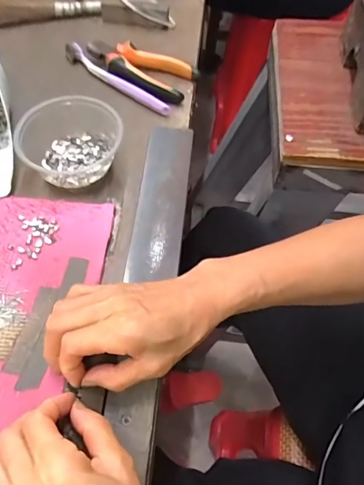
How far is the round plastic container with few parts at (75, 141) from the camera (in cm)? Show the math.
Opposite edges: (13, 139), (121, 139)
Real size across the view ≈ 11.6 cm
Size in pixels = 121 - 13 = 108 px
Focal length ≈ 410 px
Distance from the camera = focal length · real size / size in pixels = 410 · 11.6 / 108 = 44.0 cm
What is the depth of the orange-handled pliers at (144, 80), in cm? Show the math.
Opposite edges: (86, 45), (184, 97)
Real size across the view ≈ 14.2 cm
Size in pixels = √((184 - 86)² + (97 - 45)²) = 111 px
Distance from the camera = focal length · real size / size in pixels = 410 · 14.2 / 111 = 52.5 cm
